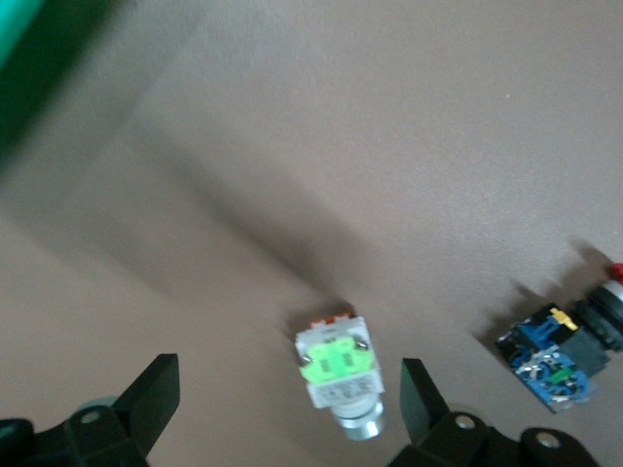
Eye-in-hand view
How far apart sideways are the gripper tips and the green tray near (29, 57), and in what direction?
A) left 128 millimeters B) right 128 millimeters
A)

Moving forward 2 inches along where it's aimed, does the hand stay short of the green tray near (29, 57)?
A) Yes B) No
B)

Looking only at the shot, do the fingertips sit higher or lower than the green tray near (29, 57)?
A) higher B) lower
B)

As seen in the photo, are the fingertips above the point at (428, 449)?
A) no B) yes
B)

